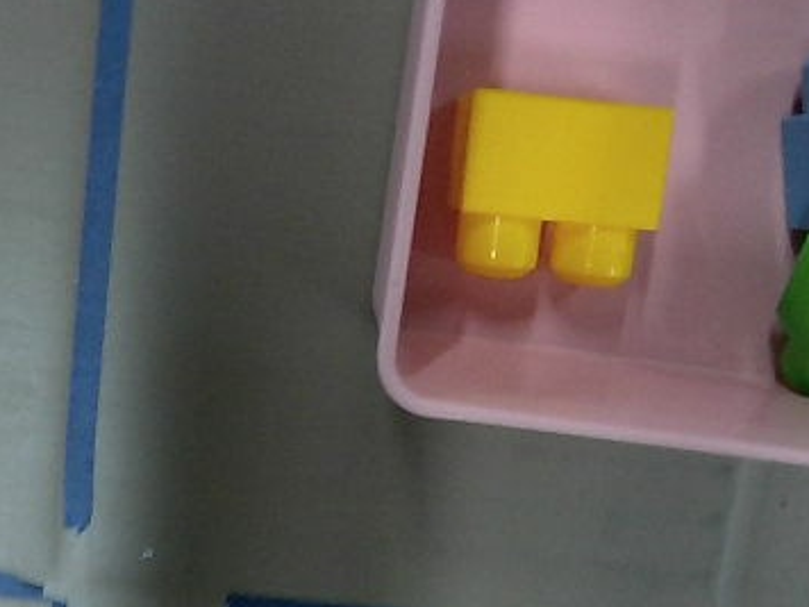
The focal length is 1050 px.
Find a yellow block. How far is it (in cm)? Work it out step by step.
Pixel: (541, 160)
Endpoints: (455, 178), (662, 202)
Apparent span = sqrt((662 - 455)^2 + (202 - 178)^2) = 208 px
Real span: about 6.6 cm
Distance = focal length * real span / apparent span = 1050 * 6.6 / 208 = 33.3 cm
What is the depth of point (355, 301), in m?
0.364
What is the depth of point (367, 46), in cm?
34.8
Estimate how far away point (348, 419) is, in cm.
37.1
